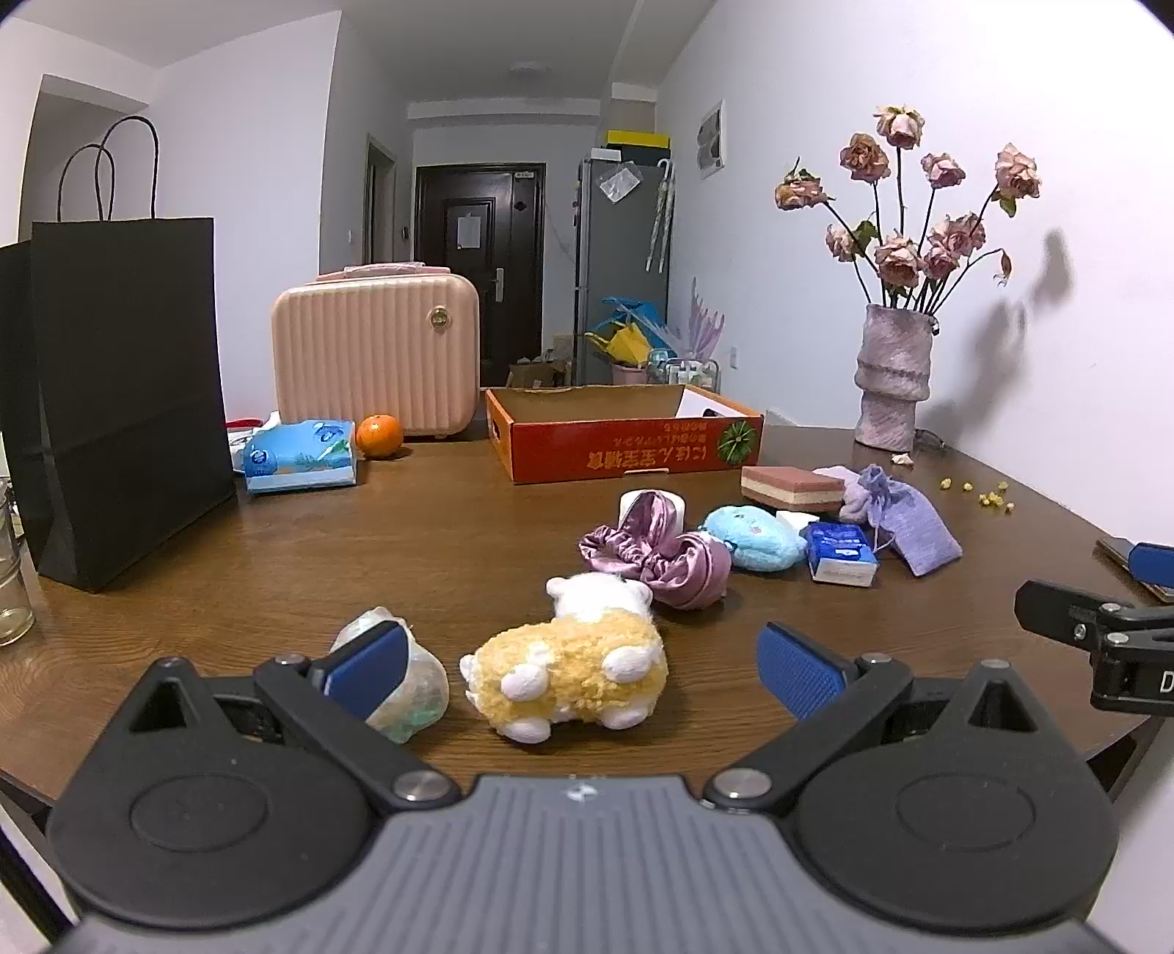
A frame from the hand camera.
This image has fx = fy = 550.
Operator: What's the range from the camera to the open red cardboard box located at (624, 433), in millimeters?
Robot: 628 mm
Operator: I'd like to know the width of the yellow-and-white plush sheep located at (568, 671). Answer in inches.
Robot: 4.1 in
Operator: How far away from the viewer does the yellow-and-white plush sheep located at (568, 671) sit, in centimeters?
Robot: 25.6 cm
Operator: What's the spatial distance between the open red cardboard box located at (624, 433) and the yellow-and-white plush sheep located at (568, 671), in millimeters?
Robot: 406 mm
